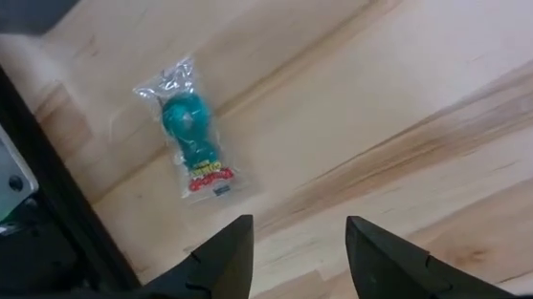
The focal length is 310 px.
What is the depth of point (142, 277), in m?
0.205
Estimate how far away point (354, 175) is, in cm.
15.0
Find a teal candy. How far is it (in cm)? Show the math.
Position in the image: (188, 129)
Edges: (175, 96), (207, 160)
Apparent size = √((207 − 175)² + (160 − 96)²) = 72 px
Actual size ≈ 3.8 cm
Distance = focal length × actual size ÷ apparent size = 310 × 3.8 ÷ 72 = 16.4 cm
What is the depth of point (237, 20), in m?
0.148
